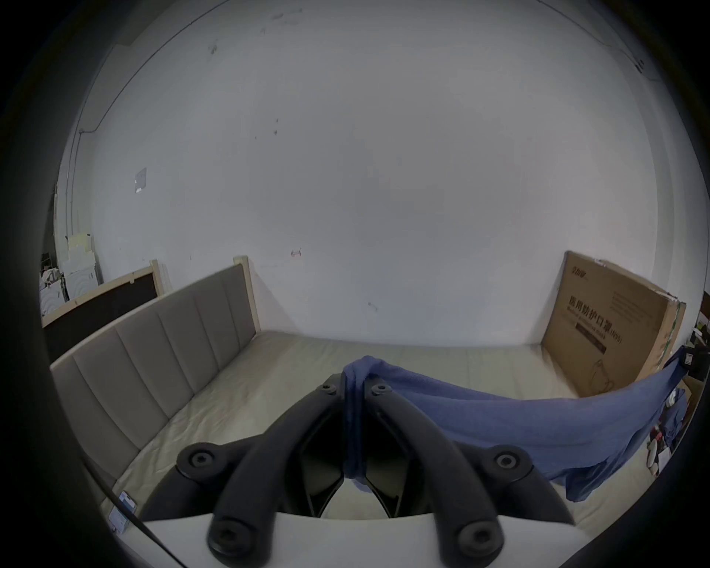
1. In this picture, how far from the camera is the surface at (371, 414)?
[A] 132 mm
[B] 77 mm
[B] 77 mm
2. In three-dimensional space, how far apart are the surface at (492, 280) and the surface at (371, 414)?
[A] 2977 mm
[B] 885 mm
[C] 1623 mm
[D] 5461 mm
[B] 885 mm
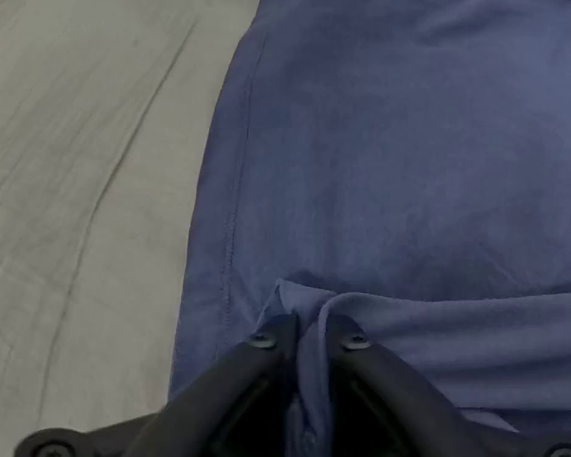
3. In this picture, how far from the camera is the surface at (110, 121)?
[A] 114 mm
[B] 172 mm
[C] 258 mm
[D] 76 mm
[B] 172 mm
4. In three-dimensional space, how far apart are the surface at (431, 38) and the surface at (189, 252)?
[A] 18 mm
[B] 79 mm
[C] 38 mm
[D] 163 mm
[D] 163 mm
